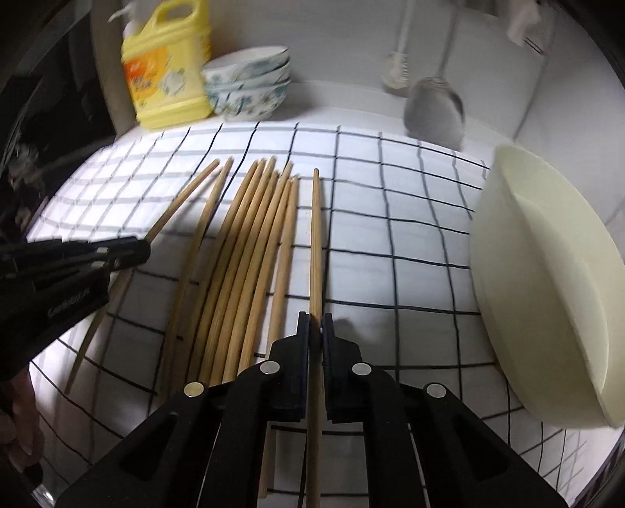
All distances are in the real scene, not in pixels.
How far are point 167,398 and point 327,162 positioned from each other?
0.236 m

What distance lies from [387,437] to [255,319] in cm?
10.3

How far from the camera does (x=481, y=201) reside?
0.503 ft

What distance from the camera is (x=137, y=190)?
0.197m

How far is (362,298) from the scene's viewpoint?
0.486 feet

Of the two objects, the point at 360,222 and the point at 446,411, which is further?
the point at 360,222

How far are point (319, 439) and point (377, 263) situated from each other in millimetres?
118

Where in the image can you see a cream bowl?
(547, 281)

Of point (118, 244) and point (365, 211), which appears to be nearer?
point (118, 244)

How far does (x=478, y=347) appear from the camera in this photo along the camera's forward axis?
13.2cm

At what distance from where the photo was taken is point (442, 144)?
27.6 centimetres

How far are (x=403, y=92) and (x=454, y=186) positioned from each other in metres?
0.196

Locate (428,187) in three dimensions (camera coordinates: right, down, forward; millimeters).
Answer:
(117, -81, 216)

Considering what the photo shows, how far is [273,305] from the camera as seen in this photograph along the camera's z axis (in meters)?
0.140

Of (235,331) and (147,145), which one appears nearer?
(235,331)

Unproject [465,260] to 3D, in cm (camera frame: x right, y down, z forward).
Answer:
(12.5, -0.5, 17.0)

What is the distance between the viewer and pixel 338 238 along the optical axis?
0.568ft

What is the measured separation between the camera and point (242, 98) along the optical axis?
22.5 cm
